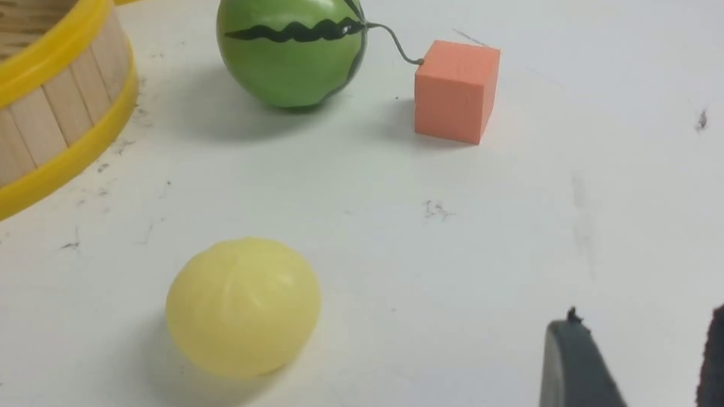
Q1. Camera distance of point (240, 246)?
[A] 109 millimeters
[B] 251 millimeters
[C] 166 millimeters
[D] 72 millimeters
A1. [B]

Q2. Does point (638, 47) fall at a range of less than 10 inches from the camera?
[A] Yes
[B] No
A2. [B]

